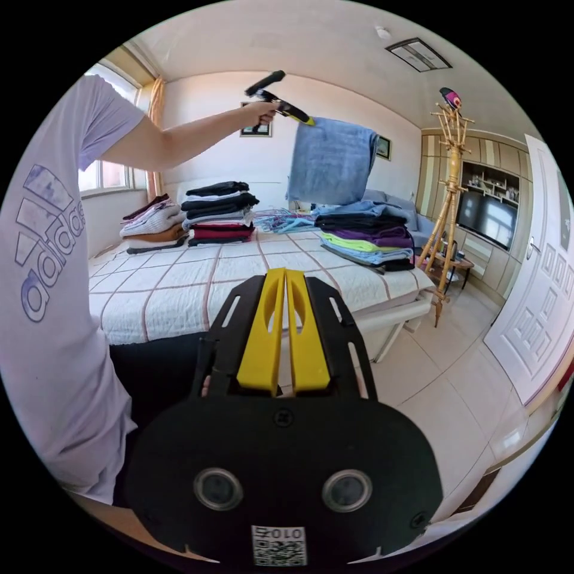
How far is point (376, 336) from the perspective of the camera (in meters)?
0.751

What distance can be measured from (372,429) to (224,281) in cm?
48.7

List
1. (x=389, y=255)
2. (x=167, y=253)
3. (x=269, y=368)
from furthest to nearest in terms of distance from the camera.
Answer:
(x=167, y=253), (x=389, y=255), (x=269, y=368)

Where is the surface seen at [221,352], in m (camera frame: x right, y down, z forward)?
(-0.030, 0.026, 0.069)

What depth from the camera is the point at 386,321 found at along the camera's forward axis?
1.788 feet

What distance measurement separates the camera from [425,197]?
8.385 ft

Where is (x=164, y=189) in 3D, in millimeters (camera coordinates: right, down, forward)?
(-1731, -1450, 1684)

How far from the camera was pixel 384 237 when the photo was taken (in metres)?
0.528

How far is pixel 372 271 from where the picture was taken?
55.3 cm

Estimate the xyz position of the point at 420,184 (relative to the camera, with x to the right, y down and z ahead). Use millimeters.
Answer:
(2939, -2435, 2545)

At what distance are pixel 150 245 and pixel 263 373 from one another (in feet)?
3.427

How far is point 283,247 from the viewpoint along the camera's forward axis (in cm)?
75.2

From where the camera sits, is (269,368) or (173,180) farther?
(173,180)

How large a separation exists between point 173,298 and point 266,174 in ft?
7.834

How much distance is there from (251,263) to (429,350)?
55.34 inches

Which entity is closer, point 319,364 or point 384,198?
point 319,364

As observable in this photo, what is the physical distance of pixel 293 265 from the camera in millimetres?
578

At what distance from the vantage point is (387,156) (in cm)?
216.6

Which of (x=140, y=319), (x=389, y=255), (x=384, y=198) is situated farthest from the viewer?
(x=384, y=198)

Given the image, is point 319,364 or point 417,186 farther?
point 417,186

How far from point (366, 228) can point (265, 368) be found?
61.5 centimetres

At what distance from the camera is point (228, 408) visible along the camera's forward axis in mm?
46
